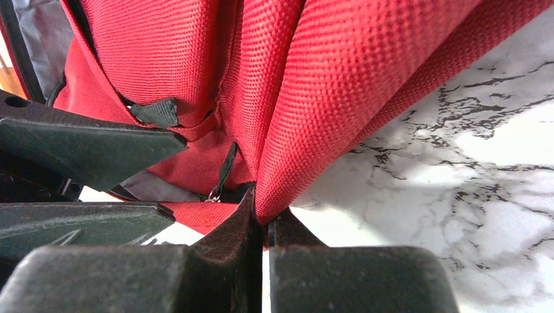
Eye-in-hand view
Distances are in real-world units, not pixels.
| point (289, 198) / point (402, 213) distance | 0.048 m |
| camera-to-point (184, 189) distance | 0.200 m |
| sensor-to-point (438, 112) distance | 0.090 m |
| point (409, 174) distance to camera | 0.106 m |
| Euclidean point (185, 160)–point (438, 112) | 0.142 m |
| point (146, 137) depth from viewpoint | 0.145 m |
| point (185, 160) or point (289, 198) farther away | point (185, 160) |
